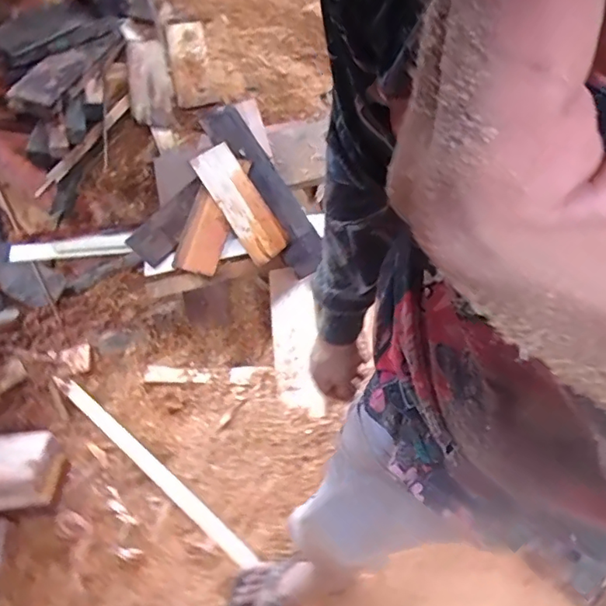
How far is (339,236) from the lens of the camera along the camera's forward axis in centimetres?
54.6

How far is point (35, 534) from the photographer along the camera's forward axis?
1.17 m

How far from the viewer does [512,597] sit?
110.4 centimetres

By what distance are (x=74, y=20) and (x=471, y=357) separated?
6.417 ft

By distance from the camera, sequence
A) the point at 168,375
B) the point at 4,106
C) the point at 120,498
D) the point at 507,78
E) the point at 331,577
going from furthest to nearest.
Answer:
the point at 4,106, the point at 168,375, the point at 120,498, the point at 331,577, the point at 507,78

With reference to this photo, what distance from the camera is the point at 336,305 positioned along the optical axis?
605 millimetres

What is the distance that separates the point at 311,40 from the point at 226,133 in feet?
1.55

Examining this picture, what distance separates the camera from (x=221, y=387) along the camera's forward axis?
1447 millimetres

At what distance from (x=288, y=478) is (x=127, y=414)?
464 mm

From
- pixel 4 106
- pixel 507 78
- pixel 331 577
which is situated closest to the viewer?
pixel 507 78

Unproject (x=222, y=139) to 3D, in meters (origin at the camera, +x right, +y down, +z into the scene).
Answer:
(-0.246, -0.499, 1.628)

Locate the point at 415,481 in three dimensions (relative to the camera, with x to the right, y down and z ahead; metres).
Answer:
(0.106, 0.168, 0.504)

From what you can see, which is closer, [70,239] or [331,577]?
[331,577]

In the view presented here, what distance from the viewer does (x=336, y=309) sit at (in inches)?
23.89

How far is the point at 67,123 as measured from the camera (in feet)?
5.15

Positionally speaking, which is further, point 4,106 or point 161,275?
point 4,106

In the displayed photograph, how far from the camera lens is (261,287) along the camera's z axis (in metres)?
1.61

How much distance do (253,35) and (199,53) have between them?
8.16 inches

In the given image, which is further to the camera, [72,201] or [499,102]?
[72,201]

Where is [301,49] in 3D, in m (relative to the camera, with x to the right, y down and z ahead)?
(-0.007, -0.886, 1.863)

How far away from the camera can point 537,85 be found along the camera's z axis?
0.244 feet

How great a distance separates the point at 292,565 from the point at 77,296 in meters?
0.98

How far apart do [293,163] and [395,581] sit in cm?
114.1
